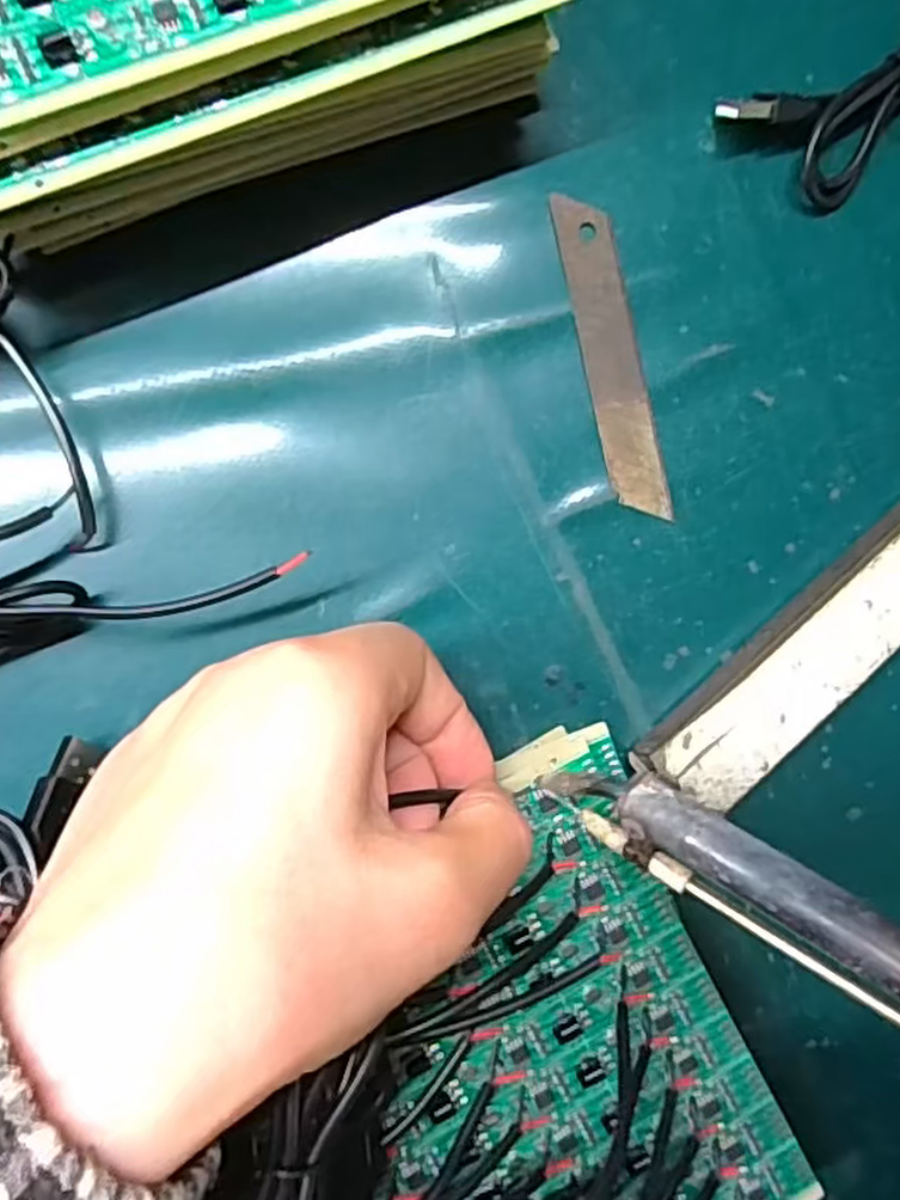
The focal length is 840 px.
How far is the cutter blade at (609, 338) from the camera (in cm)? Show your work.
Edge pixels: (575, 199), (645, 514)
True span ≈ 9.6 cm
Span in pixels = sqrt((645 - 575)^2 + (514 - 199)^2) = 323 px
Depth = focal length * true span / span in pixels = 840 * 9.6 / 323 = 25.0 cm
